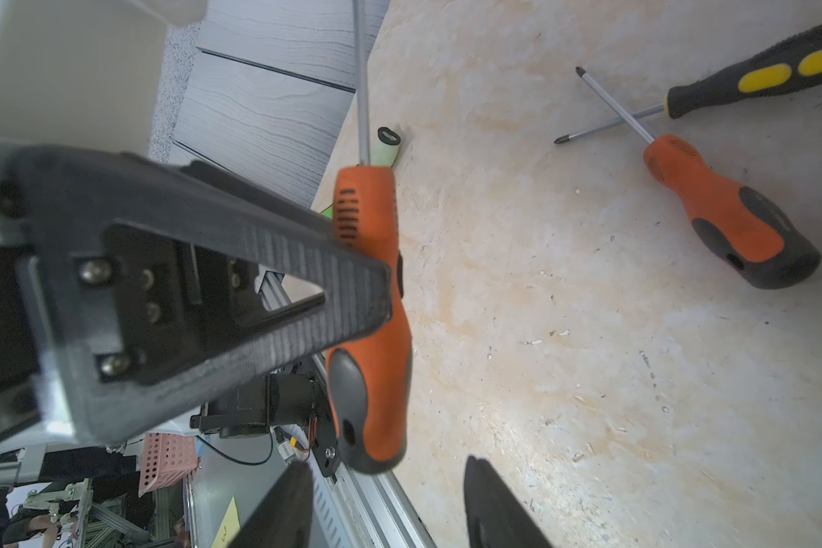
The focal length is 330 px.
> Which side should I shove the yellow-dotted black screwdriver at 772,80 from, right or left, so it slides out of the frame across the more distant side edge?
Right.
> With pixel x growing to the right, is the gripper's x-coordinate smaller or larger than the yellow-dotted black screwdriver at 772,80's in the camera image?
Smaller.
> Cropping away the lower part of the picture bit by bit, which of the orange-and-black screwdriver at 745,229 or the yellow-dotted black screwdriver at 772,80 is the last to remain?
The yellow-dotted black screwdriver.
